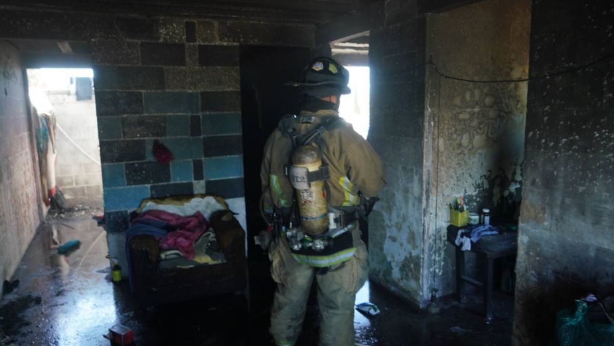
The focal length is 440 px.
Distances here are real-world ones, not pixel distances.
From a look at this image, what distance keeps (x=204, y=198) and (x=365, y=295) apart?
6.31ft

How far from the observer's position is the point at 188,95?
15.2 ft

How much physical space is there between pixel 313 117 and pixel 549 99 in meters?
1.34

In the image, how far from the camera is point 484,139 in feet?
12.5

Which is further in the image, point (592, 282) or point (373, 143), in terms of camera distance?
point (373, 143)

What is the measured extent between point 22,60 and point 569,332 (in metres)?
7.21

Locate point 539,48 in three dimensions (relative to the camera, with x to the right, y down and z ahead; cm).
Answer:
(130, -70, 249)

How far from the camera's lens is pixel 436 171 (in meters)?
3.62

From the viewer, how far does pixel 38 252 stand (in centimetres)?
556

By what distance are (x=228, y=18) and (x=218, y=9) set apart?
15.2 inches

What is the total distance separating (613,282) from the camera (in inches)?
87.3

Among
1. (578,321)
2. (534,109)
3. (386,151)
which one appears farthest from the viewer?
(386,151)

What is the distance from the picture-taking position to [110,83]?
170 inches

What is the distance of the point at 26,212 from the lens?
5.84m

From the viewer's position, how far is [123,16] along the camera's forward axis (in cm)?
428

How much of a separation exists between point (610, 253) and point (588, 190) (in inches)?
12.9

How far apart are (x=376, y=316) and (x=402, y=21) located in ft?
8.05

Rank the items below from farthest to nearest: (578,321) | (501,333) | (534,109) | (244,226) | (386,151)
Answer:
(244,226)
(386,151)
(501,333)
(534,109)
(578,321)

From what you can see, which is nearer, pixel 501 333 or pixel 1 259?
pixel 501 333

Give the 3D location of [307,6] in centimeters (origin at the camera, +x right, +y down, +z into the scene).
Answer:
(1, -154, 406)

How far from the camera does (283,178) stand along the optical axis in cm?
288

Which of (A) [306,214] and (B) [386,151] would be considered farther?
(B) [386,151]

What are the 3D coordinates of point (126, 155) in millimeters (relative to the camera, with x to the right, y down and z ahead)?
(-1849, -177, 4478)
